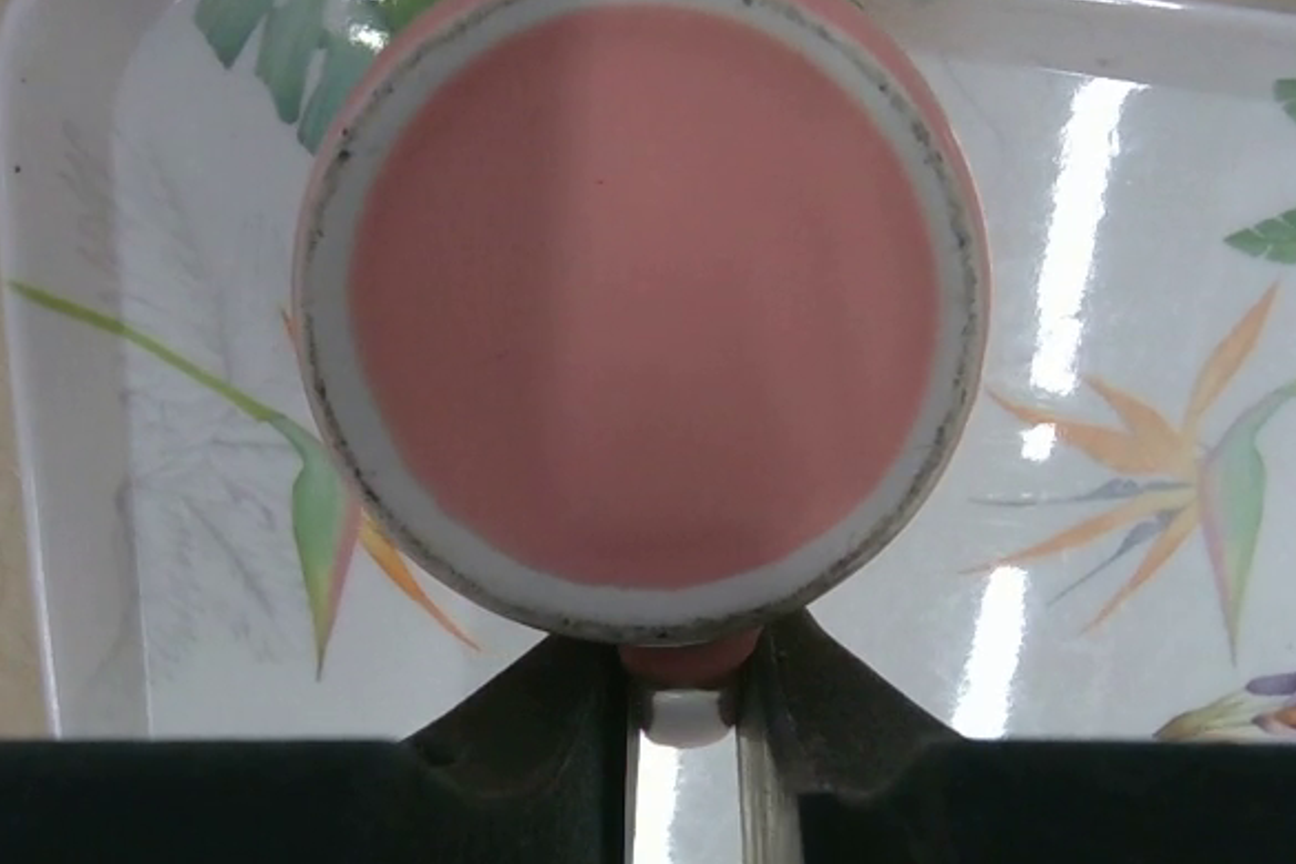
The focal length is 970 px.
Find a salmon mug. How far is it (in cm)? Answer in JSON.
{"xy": [639, 275], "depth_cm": 8.2}
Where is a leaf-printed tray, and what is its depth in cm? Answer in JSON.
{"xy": [1266, 535], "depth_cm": 19.9}
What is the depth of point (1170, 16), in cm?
16.2
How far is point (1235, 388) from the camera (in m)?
0.189
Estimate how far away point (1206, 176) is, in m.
0.176
